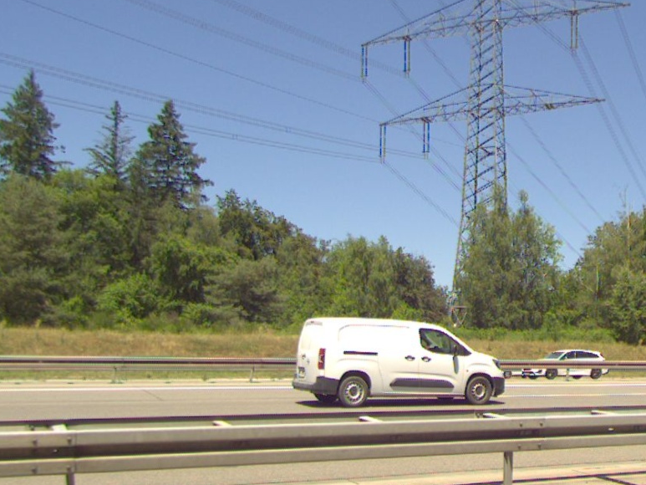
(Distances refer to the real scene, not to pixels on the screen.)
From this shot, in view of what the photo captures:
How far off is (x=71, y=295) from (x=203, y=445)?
206 feet

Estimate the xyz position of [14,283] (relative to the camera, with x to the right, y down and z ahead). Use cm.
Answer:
(-2261, 317, 6546)

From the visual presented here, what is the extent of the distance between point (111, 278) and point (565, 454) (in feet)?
240

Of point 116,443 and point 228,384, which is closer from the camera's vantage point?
point 116,443

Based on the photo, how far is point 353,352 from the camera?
16976 millimetres

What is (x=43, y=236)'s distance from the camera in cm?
7353

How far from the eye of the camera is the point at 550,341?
228 feet

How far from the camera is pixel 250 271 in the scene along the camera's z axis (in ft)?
243

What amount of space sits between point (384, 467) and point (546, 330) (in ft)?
221

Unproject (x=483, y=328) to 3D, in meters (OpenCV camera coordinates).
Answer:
(14.09, 7.16, 70.75)

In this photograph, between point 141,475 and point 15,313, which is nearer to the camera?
point 141,475

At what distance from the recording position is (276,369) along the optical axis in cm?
1641

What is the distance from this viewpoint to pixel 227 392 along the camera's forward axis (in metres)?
16.0

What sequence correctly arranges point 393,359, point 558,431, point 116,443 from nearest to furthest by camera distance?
1. point 116,443
2. point 558,431
3. point 393,359

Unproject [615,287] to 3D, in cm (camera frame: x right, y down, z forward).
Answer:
(2739, 387, 7412)

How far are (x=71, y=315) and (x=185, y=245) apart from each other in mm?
13248

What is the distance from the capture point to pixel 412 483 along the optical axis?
307 inches

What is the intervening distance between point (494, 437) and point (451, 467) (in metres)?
1.64

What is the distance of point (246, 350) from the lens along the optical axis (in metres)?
16.3

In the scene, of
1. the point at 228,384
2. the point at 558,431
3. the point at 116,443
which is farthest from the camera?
the point at 228,384

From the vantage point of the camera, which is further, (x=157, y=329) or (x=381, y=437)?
(x=157, y=329)

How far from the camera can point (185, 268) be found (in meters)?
77.7

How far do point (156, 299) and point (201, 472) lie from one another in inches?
2834
